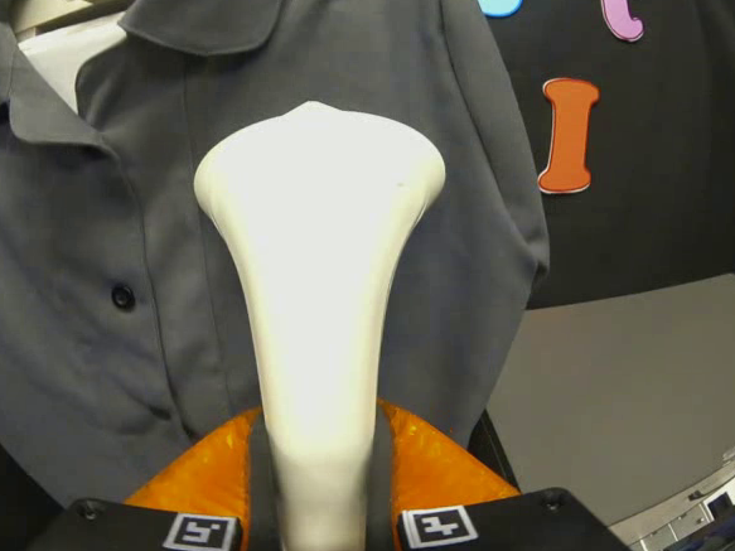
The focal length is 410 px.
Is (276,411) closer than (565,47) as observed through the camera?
Yes

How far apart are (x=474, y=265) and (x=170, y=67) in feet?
0.646

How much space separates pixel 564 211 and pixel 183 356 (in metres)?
0.981

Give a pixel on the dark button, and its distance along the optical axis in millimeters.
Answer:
(122, 296), 197 millimeters

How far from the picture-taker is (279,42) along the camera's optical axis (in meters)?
0.161

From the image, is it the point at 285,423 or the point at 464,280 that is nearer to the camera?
the point at 285,423

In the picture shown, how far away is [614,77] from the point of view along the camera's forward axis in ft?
2.516

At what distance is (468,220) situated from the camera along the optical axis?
20.0cm

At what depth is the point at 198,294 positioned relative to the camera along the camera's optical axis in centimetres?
20.4

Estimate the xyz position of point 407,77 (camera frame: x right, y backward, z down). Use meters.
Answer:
(0.022, -0.170, -0.106)

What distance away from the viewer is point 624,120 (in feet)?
2.704

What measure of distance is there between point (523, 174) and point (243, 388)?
210 mm

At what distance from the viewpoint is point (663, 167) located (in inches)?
34.73

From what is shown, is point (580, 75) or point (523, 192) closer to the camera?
point (523, 192)

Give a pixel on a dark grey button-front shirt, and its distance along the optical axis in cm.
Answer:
[58,249], 18.4 cm

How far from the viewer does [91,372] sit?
216mm

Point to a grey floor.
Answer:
[638,376]

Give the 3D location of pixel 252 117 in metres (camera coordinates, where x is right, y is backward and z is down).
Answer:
(-0.052, -0.169, -0.083)

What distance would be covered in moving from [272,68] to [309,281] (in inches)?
4.98

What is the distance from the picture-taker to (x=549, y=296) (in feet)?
3.464

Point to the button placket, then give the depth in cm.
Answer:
(189, 146), 17.4 cm
